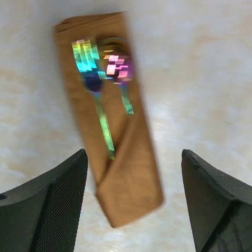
Weighing the narrow rust-brown case at (125, 158) against the spoon at (117, 61) for camera distance, the nearer is the spoon.
From the lens, the fork at (90, 63) is about 24.6 cm away.
The camera sees pixel (6, 126) at a depth of 26.8 cm.
Relative to the camera, pixel (202, 86) sits at a depth of 30.1 cm.
The depth of pixel (180, 220) is 36.1 cm.
Out of pixel (92, 139) and pixel (170, 207), closest to the camera is pixel (92, 139).
Relative to the camera, pixel (104, 212) sits at a depth of 30.8 cm.
